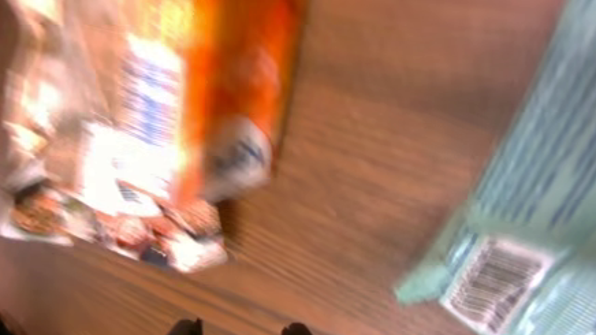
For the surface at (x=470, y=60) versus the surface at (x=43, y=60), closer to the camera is the surface at (x=470, y=60).
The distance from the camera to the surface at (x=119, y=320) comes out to 26.6 cm.
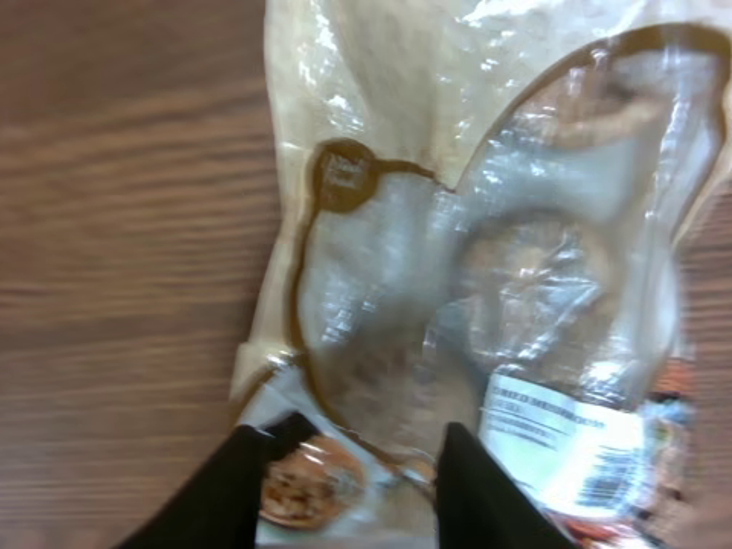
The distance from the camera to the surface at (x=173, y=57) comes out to 15.6 cm.
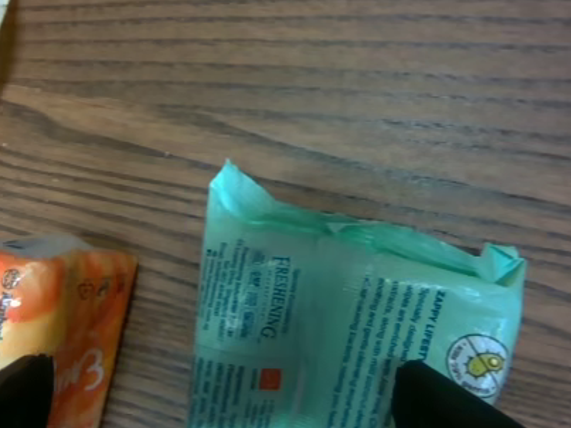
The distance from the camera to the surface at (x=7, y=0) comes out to 14.2 cm.
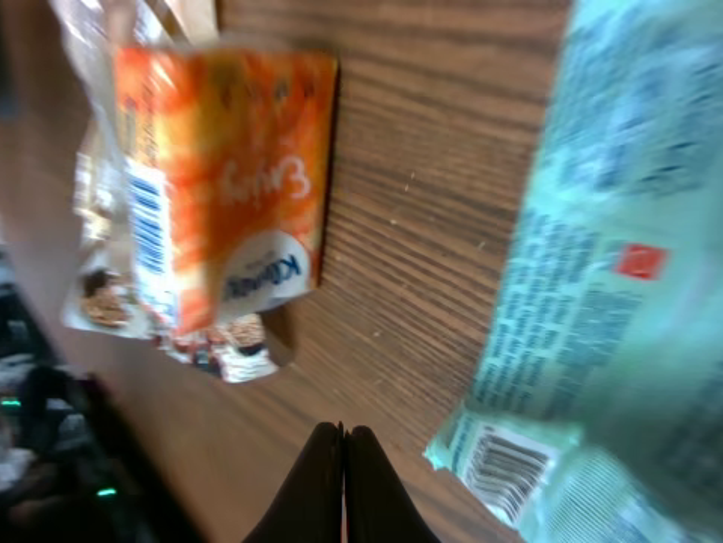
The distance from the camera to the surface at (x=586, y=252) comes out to 7.5 cm.
